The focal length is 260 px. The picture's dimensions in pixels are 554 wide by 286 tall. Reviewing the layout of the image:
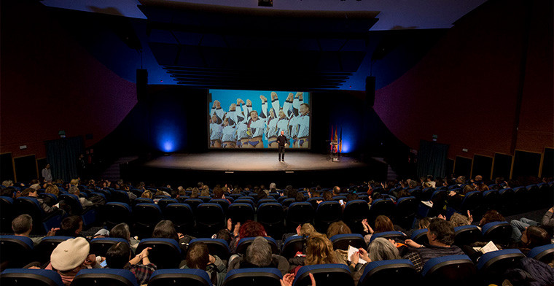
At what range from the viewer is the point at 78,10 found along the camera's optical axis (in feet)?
29.0

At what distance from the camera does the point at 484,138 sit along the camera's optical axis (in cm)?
942

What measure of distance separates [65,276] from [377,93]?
17071 mm

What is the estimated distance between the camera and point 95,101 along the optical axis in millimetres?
11531

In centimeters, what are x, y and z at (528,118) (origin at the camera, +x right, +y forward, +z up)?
(799, 811, 77)

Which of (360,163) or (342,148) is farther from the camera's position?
(342,148)

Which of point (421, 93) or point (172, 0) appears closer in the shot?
point (172, 0)

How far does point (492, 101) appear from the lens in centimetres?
912

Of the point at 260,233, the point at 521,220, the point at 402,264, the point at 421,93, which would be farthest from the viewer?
the point at 421,93

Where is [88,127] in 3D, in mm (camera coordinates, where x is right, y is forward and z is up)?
(-8430, 11438, 701)

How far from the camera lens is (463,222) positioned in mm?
3557

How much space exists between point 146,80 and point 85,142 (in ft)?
13.2

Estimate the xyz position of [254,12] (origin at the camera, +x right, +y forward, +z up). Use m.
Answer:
(-0.77, 8.57, 4.36)

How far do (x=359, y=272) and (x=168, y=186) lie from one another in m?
8.38

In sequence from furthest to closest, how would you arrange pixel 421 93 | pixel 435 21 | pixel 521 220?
pixel 421 93 > pixel 435 21 > pixel 521 220

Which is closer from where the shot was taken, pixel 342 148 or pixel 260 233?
pixel 260 233

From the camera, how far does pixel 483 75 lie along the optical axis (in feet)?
30.6

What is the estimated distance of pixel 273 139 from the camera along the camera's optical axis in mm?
16547

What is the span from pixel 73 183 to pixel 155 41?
6.20m

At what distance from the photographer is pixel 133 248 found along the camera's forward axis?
3.20m

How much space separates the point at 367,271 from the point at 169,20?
10.0m

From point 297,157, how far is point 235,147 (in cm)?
427

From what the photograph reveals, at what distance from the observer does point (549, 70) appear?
743 cm
